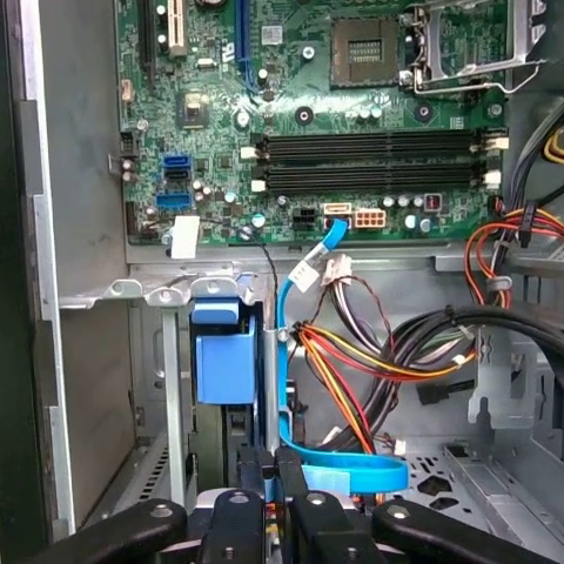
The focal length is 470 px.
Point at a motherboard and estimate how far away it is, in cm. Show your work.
Location: (276, 120)
Edges: (120, 122), (504, 122)
Size in pixels = 504 - 120 = 384 px
Real size ≈ 24.5 cm
Distance from the camera = focal length × real size / size in pixels = 470 × 24.5 / 384 = 30.0 cm
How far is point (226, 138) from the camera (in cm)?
30.1
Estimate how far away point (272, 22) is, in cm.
29.2
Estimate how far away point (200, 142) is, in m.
0.303
